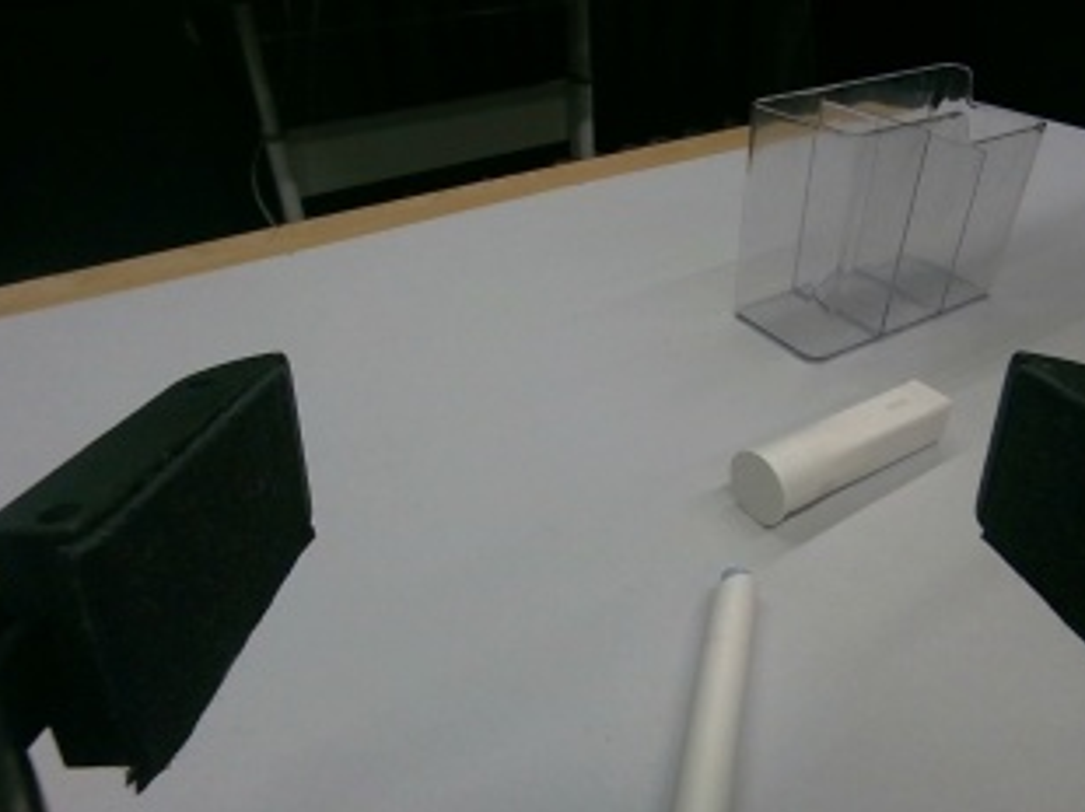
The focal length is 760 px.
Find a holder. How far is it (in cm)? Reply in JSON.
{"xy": [887, 166], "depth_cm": 30.0}
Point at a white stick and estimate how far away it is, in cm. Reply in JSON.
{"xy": [708, 771], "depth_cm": 18.4}
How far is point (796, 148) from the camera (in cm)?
31.0
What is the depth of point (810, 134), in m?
0.302
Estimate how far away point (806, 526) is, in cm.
26.4
